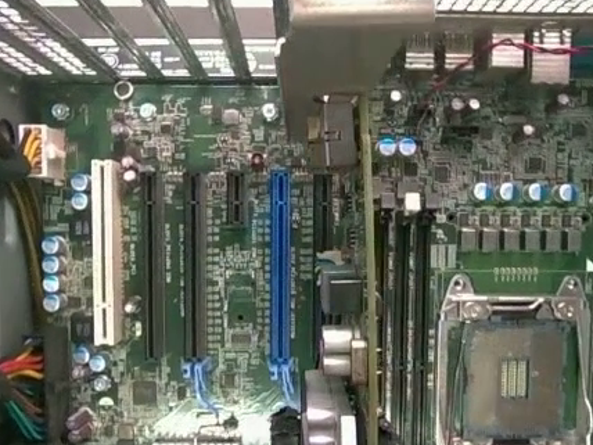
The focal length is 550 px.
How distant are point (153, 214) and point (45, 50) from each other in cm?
8.0

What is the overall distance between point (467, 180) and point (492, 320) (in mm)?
69

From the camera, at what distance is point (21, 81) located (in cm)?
25.7

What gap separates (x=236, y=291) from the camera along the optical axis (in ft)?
0.86

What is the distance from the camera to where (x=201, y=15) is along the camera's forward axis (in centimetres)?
18.8

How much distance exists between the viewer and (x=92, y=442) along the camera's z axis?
260 millimetres

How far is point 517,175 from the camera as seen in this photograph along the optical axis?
0.27m

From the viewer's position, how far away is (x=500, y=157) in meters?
0.27

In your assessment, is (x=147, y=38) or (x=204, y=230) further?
(x=204, y=230)

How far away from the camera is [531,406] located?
26.1 cm

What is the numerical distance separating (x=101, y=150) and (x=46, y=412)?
0.12 metres

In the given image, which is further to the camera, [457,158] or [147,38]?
[457,158]

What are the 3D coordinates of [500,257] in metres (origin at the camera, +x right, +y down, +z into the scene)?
(0.100, 0.017, 0.264)

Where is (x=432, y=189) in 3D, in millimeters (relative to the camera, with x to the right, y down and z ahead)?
(66, -16, 265)

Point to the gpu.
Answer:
(344, 61)

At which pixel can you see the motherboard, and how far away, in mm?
(218,132), 265 mm

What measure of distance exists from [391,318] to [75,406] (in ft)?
0.53

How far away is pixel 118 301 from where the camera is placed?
0.26m

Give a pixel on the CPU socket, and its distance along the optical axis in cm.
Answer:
(523, 369), 26.3 cm

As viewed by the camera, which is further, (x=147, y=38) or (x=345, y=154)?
(x=147, y=38)
